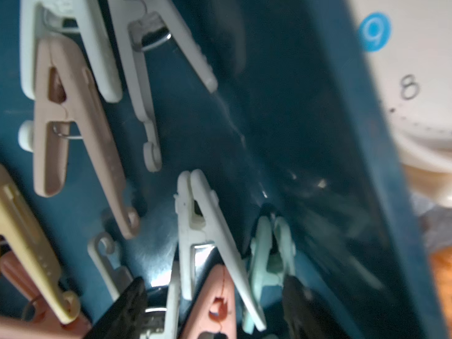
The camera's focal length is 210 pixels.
The forward distance from the fingertips along the gripper's pointing direction to the white clock seen at 434,85 is 0.9 centimeters.
Aligning the fingers with the salmon-pink clothespin seen at 214,311, as seen in the wrist camera, takes a vertical move of 1.4 centimeters down.
The arm's lateral step to align the jaws with the white clock seen at 434,85 is 7.1 centimeters to the right.
In the wrist camera image, the vertical offset of the white clock seen at 434,85 from the gripper's pointing line is 8.1 centimeters up.
